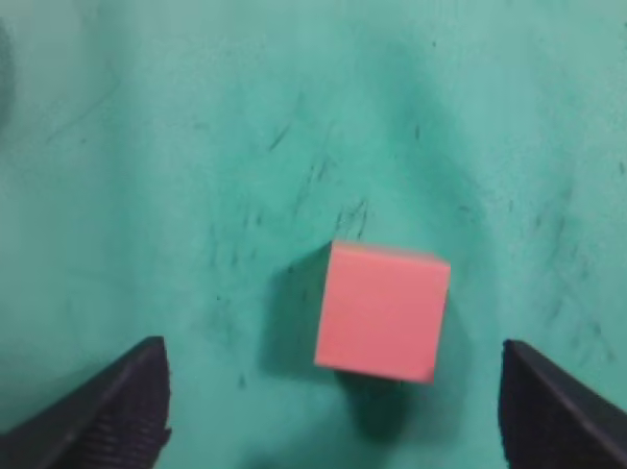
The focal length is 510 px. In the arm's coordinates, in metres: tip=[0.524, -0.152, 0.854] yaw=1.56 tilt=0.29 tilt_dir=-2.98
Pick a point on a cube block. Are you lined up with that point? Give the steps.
Cube block: pixel (383, 312)
Where the gripper would land: (332, 323)
Offset right in the picture: about 0.013 m
Offset up in the picture: about 0.003 m
Picture right, in the arm's axes = (cos(yaw), sin(yaw)) = (cos(1.56), sin(1.56)) = (0.011, 1.000)
Picture up, in the arm's axes = (-sin(yaw), cos(yaw)) = (-1.000, 0.011)
Move = offset right * picture right + offset up * picture up = 0.013 * (0.011, 1.000) + 0.003 * (-1.000, 0.011) = (-0.003, 0.013) m
New position = tip + move = (0.524, -0.152) + (-0.003, 0.013) = (0.521, -0.139) m
Distance to move = sqrt((-0.003)^2 + 0.013^2) = 0.013 m
Lined up (within 0.02 m)? 0.013 < 0.02, so yes
